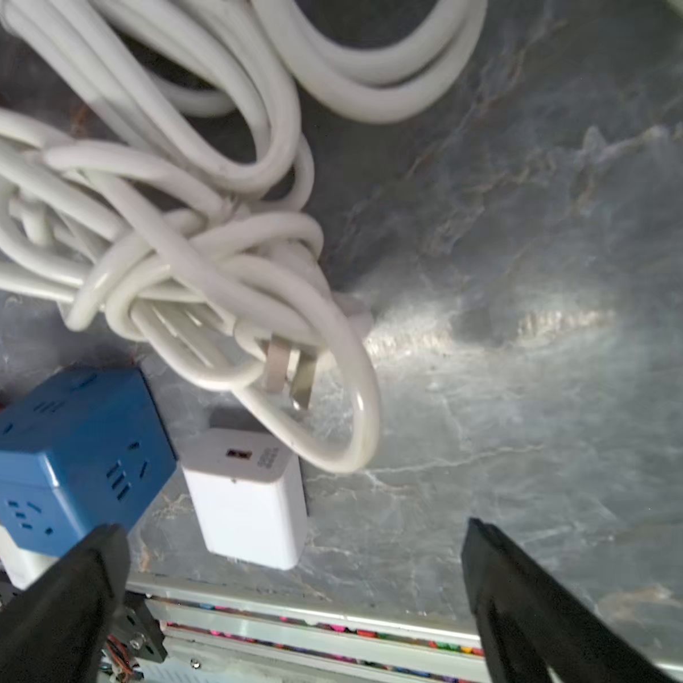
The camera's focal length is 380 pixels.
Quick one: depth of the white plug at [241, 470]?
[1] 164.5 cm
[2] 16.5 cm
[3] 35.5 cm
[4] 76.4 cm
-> [2]
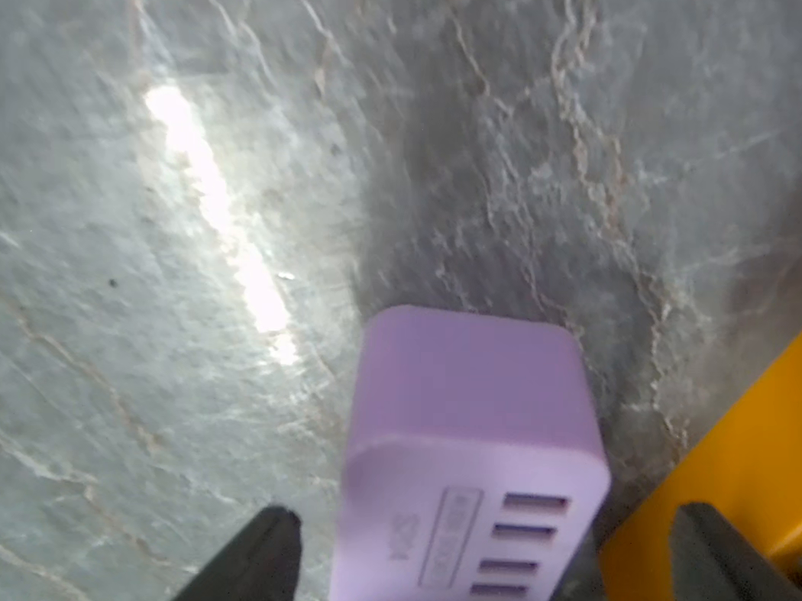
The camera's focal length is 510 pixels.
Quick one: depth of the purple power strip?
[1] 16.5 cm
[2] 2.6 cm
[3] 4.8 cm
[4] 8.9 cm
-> [4]
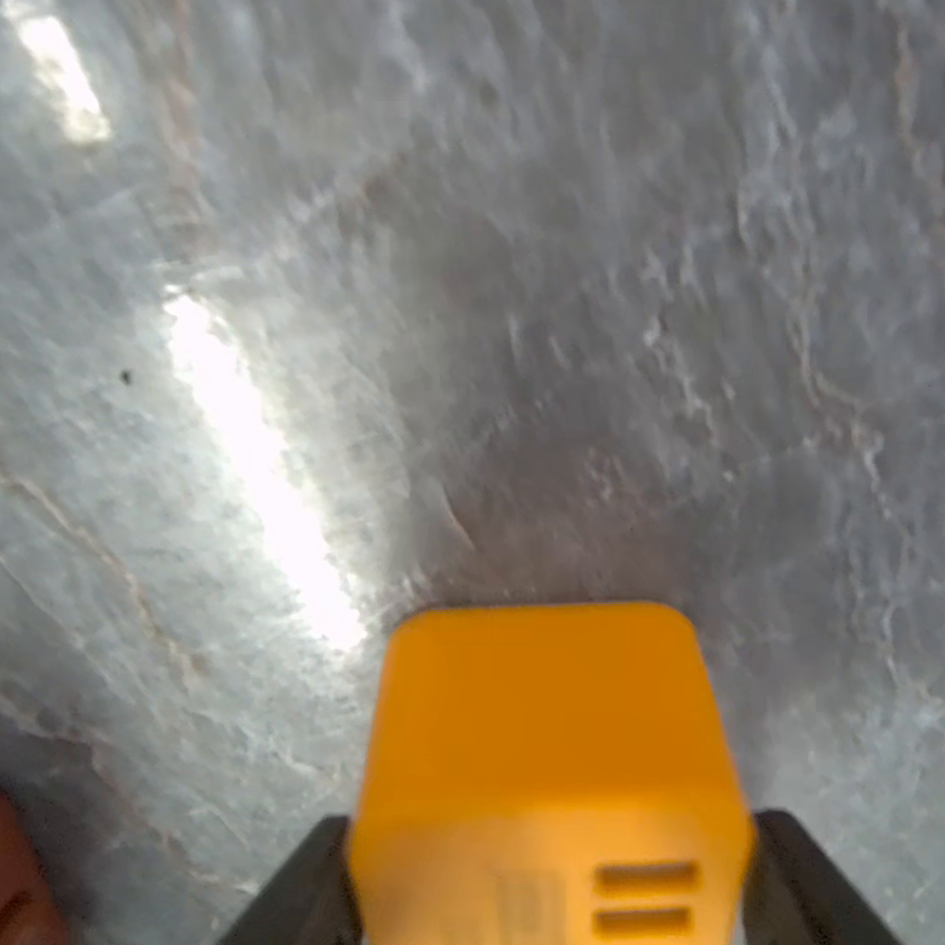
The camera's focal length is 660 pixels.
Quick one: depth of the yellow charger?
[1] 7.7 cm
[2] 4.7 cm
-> [1]
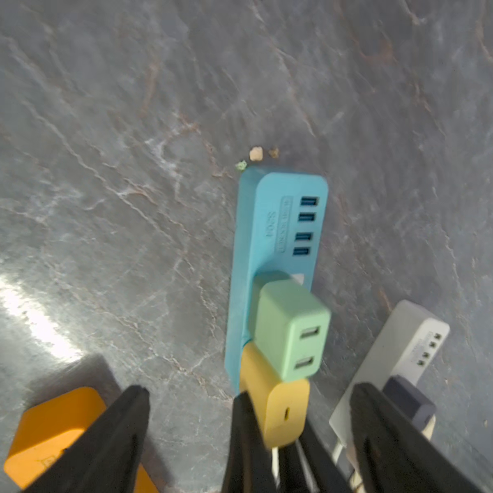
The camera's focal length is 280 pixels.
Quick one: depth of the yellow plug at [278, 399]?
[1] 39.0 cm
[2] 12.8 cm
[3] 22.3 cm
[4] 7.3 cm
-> [2]
